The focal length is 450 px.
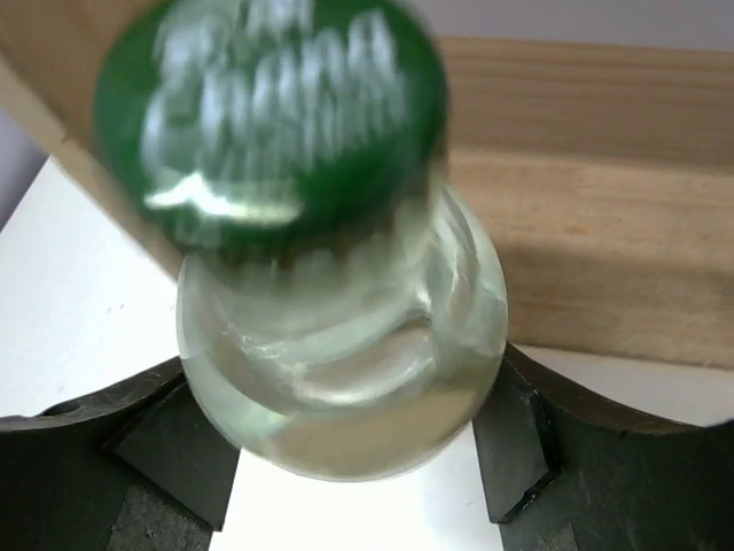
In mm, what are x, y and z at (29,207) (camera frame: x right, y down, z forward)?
(-399, -76, 512)

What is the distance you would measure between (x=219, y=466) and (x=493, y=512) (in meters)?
0.067

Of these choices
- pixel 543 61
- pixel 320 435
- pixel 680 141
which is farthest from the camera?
pixel 543 61

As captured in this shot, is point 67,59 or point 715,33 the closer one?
point 67,59

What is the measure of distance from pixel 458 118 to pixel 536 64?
0.213 ft

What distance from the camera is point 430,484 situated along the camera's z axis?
1.182ft

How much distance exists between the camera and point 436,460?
36.8 cm

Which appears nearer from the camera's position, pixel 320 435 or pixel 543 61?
pixel 320 435

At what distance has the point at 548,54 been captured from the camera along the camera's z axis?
27.2cm

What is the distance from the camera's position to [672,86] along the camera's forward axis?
0.258m

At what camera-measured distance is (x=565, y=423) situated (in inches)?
2.61

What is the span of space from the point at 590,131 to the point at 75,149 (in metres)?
0.238

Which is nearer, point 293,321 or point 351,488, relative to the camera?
point 293,321

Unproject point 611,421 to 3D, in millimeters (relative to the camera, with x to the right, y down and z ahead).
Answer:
(34, 22, 65)

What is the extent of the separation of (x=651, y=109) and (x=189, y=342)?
26.9cm

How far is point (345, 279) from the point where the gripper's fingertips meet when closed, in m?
0.052

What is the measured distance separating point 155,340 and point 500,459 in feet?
1.338

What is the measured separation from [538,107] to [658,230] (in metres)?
0.094

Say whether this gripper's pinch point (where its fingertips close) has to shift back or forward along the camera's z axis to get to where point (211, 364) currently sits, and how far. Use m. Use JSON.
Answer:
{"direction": "back", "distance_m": 0.044}

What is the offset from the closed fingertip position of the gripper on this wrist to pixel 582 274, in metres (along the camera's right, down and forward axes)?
(0.100, -0.018, 0.056)

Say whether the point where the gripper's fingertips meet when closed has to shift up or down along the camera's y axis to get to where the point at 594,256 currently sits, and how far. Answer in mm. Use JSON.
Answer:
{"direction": "up", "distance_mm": 26}

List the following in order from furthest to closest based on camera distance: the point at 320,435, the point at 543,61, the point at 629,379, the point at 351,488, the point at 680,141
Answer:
1. the point at 351,488
2. the point at 543,61
3. the point at 680,141
4. the point at 629,379
5. the point at 320,435

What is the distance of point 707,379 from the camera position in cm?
18.3

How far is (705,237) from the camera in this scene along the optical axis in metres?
0.211

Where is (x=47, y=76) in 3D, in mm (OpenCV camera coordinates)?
(-76, -46, 103)

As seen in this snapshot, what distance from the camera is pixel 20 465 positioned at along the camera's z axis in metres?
0.051

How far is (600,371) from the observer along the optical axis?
0.189 metres
